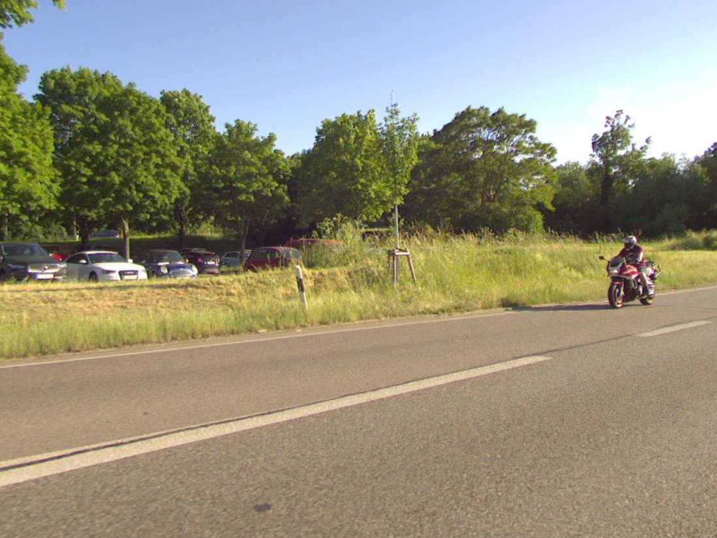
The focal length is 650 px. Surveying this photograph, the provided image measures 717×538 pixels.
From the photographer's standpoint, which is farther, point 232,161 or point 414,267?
point 232,161

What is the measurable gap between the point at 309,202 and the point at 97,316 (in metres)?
35.1

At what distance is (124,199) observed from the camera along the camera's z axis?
3575 centimetres

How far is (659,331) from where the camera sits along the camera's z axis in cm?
1118

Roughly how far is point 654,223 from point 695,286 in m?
63.3

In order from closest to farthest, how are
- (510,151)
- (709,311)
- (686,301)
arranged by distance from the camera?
(709,311) → (686,301) → (510,151)

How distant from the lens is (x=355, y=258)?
2088cm

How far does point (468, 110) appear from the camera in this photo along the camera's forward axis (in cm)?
6702

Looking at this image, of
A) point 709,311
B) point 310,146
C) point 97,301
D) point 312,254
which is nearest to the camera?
point 97,301

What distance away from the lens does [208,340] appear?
10198 mm

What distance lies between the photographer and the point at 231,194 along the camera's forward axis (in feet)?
142

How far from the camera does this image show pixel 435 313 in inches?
530

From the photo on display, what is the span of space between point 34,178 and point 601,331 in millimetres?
28977

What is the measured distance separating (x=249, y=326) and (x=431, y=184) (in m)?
57.4

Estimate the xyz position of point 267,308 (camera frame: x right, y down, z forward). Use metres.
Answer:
(-1.67, 0.69, 11.75)

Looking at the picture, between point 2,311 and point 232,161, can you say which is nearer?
point 2,311

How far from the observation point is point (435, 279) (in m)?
16.9

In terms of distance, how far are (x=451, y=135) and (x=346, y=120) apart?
17.1m

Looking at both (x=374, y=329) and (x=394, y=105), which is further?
(x=394, y=105)

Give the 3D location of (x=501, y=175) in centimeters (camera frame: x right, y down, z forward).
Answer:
(1520, -968, 7027)

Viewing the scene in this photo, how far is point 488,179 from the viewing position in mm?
70475

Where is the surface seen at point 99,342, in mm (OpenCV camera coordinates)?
(-3873, 1061, 9465)

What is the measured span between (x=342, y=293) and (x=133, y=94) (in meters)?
29.0
